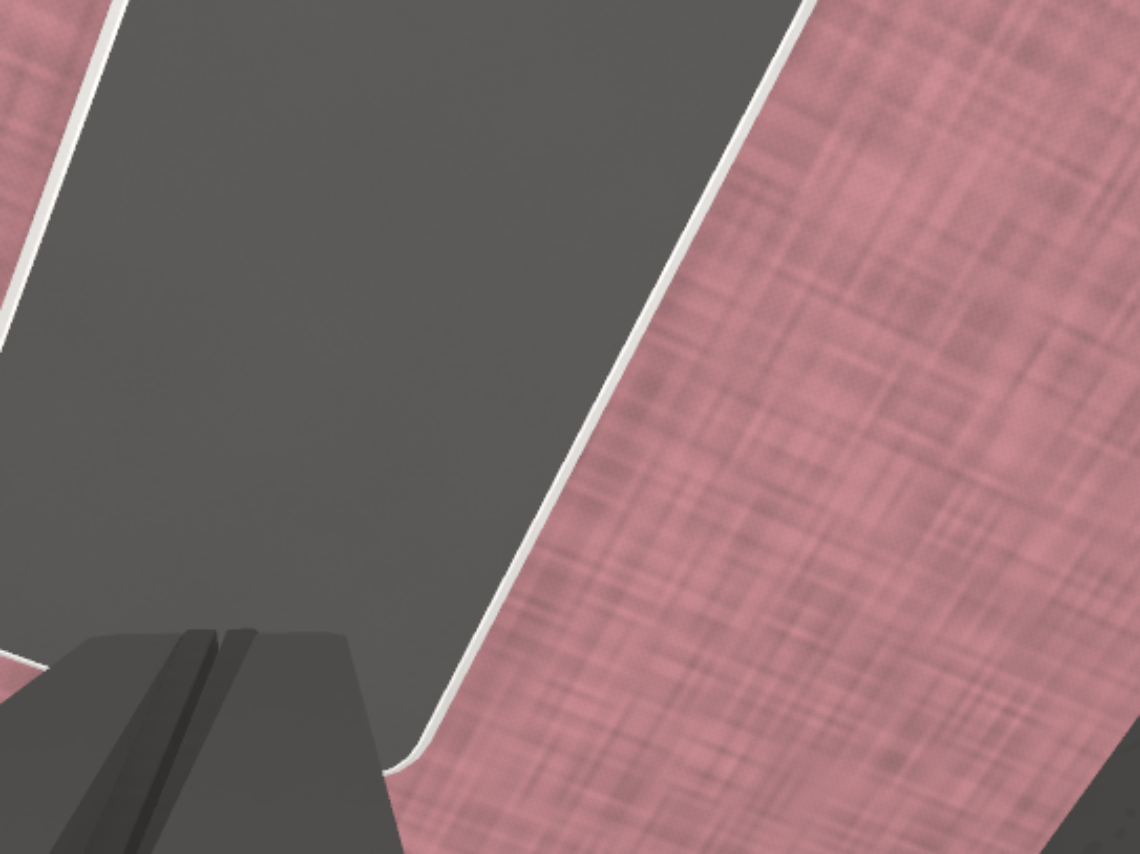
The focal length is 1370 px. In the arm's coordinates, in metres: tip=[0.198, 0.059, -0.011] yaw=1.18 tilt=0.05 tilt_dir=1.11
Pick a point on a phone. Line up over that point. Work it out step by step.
Phone: pixel (355, 261)
Where the gripper would land: (321, 339)
Error right in the picture ≈ 0.004 m
Error up in the picture ≈ 0.010 m
Picture right, in the arm's axes = (cos(yaw), sin(yaw)) = (cos(1.18), sin(1.18)) = (0.381, 0.925)
Picture up, in the arm's axes = (-sin(yaw), cos(yaw)) = (-0.925, 0.381)
Move = error right × picture right + error up × picture up = 0.004 × (0.381, 0.925) + 0.010 × (-0.925, 0.381) = (-0.008, 0.008) m
New position = tip + move = (0.198, 0.059) + (-0.008, 0.008) = (0.190, 0.067) m
Distance to move = √((-0.008)² + 0.008²) = 0.011 m
Already lined up (within 0.02 m)? 0.011 < 0.02, so yes
